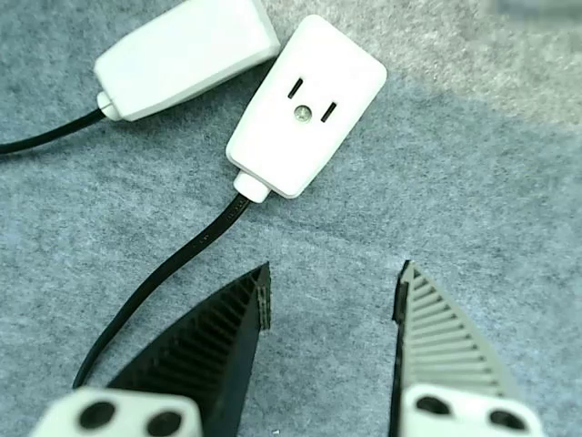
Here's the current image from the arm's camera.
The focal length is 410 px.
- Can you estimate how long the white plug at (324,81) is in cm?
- 5.7 centimeters
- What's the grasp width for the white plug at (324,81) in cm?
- 3.1 centimeters
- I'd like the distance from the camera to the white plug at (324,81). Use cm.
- 12.4 centimeters
